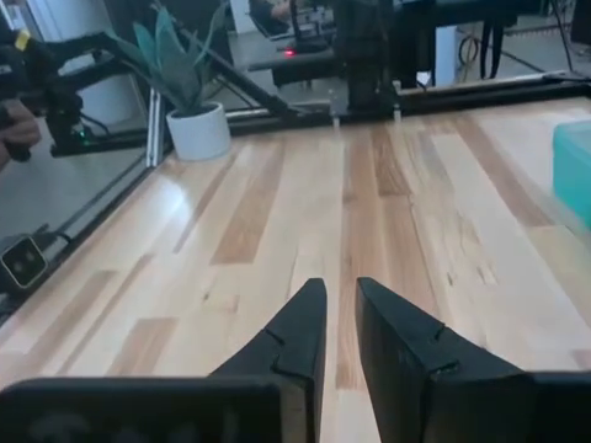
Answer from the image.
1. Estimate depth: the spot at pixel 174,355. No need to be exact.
Roughly 0.31 m.
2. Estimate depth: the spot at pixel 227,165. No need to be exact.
Roughly 0.63 m.
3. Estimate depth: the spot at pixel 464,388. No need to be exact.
Roughly 0.05 m.
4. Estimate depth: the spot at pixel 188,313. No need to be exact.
Roughly 0.35 m.
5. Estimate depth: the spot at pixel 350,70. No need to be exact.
Roughly 0.69 m.
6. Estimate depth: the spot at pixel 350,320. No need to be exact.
Roughly 0.31 m.
